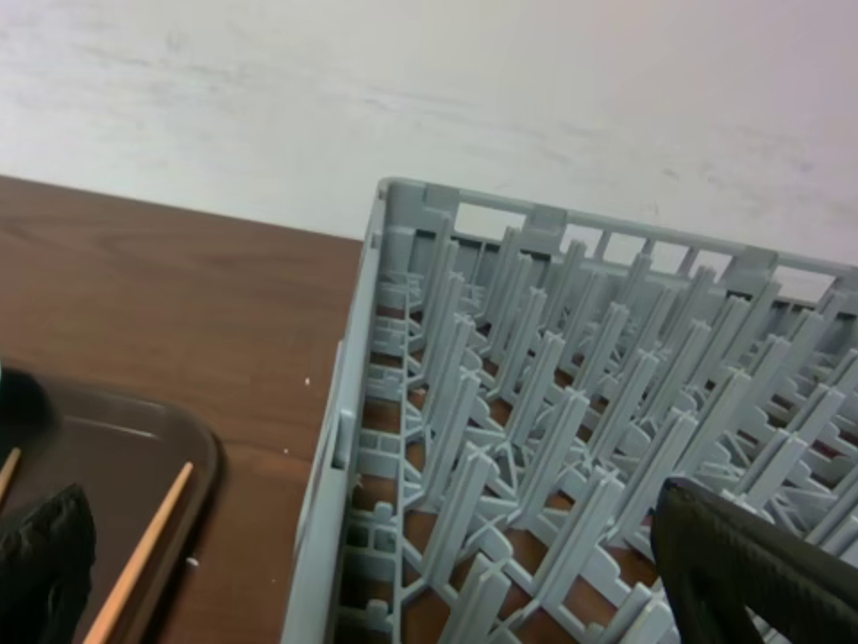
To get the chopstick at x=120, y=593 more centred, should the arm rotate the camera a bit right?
no
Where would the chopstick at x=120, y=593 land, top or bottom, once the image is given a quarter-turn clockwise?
top
